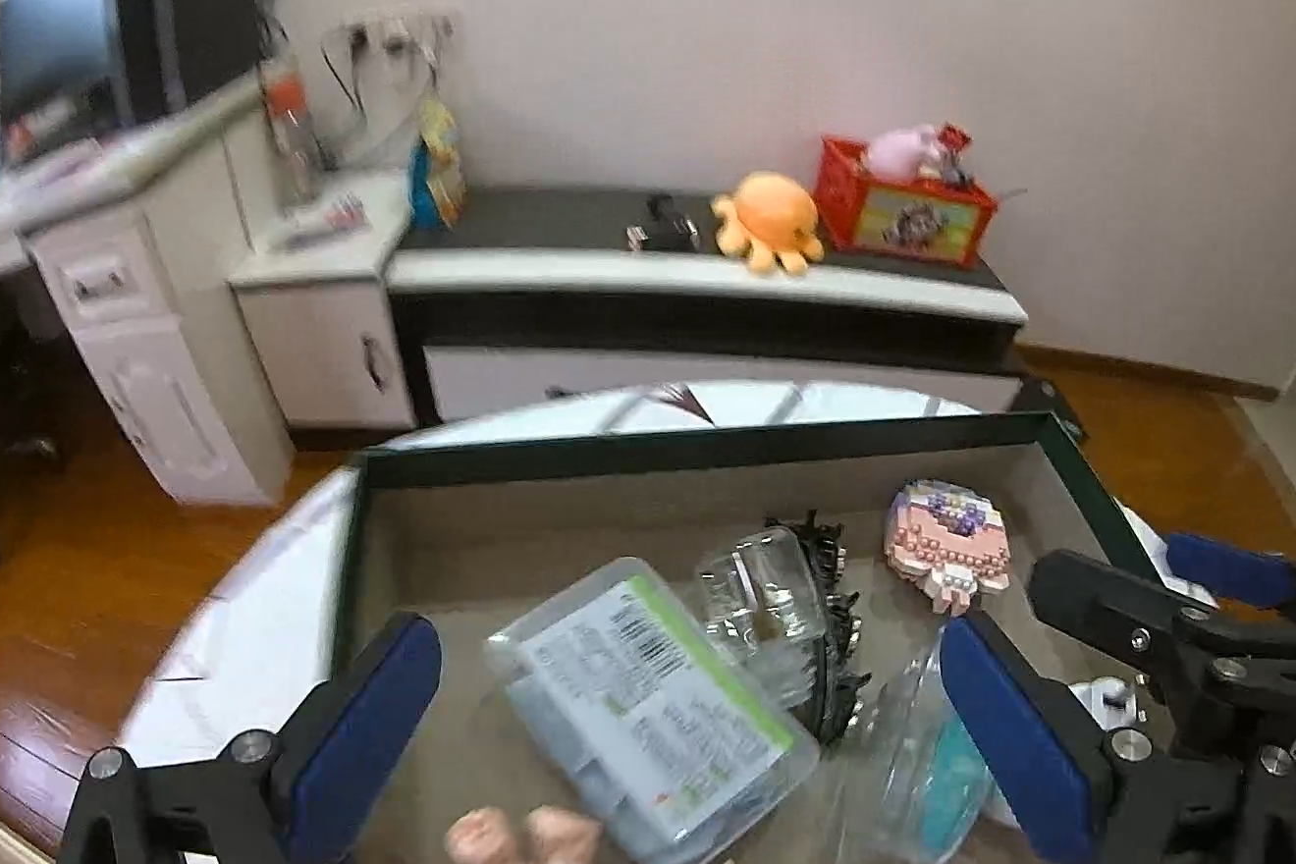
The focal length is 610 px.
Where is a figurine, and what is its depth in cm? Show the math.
Position in the image: (767, 219)
Opposite edges: (717, 231), (818, 218)
Size in pixels = sqrt((818 - 717)**2 + (231 - 218)**2) = 102 px
True size ~ 17.3 cm
Distance = focal length * true size / size in pixels = 610 * 17.3 / 102 = 103.5 cm
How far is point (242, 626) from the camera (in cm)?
17.7
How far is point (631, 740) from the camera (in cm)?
14.6
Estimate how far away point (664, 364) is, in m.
1.05
